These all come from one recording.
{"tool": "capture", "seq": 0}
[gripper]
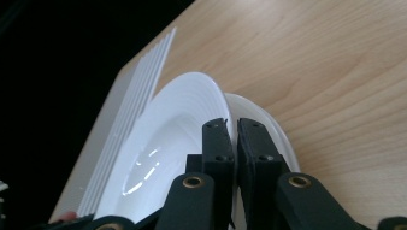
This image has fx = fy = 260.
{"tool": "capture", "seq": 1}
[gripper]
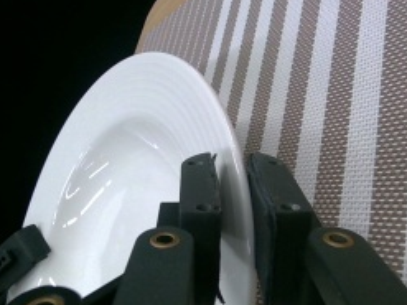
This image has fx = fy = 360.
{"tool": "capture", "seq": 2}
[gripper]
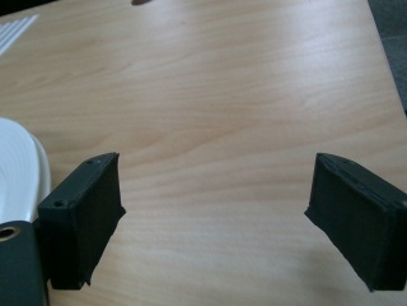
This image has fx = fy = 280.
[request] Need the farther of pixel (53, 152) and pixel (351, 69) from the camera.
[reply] Comparing pixel (351, 69) and pixel (53, 152), the more distant object is pixel (53, 152).
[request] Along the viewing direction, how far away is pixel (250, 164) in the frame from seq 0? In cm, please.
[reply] Pixel (250, 164) in the frame from seq 0 lies at roughly 7.7 cm from the camera.
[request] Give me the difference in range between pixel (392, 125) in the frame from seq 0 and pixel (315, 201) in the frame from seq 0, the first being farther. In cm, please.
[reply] Relative to the camera, pixel (392, 125) in the frame from seq 0 is deeper than pixel (315, 201) in the frame from seq 0 by 7.9 cm.
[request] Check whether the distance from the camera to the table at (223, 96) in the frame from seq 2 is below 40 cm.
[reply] yes
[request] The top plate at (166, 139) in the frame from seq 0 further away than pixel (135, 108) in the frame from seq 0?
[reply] no
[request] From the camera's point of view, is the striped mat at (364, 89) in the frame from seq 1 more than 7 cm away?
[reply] yes
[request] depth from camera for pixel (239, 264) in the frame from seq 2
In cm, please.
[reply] Pixel (239, 264) in the frame from seq 2 has a depth from the camera of 13.6 cm.
